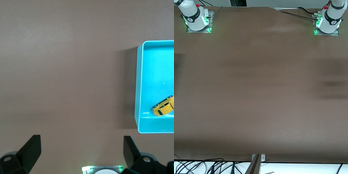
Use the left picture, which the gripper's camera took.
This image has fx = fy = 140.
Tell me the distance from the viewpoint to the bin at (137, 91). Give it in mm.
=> About 514 millimeters from the camera.
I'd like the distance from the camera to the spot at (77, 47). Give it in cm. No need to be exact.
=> The camera is 55 centimeters from the spot at (77, 47).
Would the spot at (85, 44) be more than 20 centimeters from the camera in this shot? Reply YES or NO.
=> YES.
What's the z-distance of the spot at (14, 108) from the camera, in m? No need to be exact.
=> Maybe 0.63 meters.
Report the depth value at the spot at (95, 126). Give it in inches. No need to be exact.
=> About 24 inches from the camera.
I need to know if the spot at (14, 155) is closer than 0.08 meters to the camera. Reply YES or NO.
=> NO.
